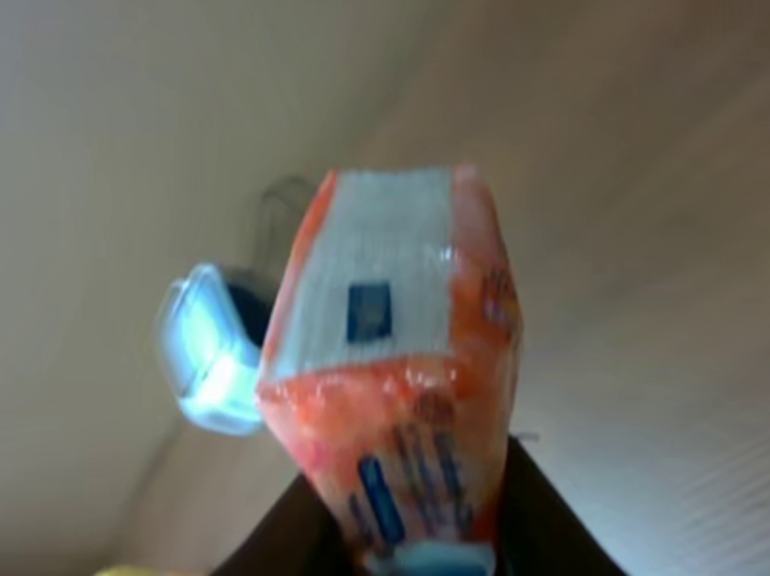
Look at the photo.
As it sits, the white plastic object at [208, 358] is 9.1 cm tall.
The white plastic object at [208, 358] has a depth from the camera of 52.6 cm.
